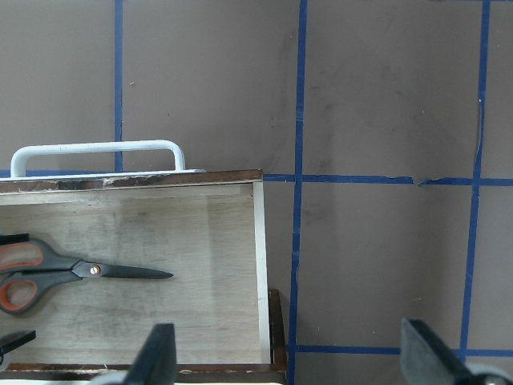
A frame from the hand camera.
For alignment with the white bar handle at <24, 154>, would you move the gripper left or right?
left
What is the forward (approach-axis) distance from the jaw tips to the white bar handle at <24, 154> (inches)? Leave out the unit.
8.0
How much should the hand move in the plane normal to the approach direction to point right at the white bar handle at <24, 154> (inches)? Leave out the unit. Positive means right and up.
[-9.4, 2.9]
